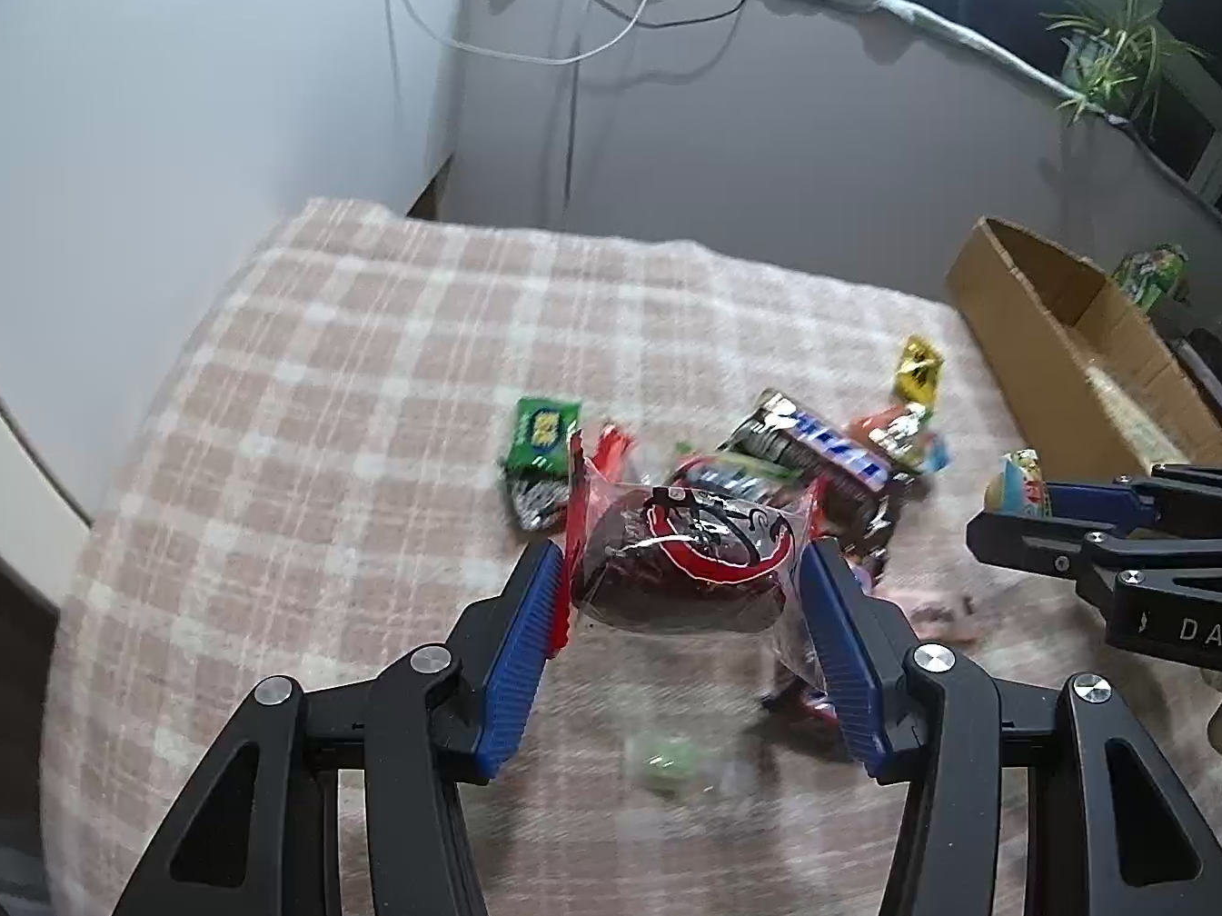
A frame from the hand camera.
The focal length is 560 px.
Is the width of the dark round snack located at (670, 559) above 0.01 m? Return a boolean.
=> True
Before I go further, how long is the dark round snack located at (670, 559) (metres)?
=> 0.042 m.
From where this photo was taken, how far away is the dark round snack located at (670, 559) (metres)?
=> 0.106 m.
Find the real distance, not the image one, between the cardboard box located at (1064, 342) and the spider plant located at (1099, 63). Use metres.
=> 0.583 m.
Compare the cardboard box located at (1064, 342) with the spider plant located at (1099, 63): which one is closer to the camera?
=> The cardboard box.
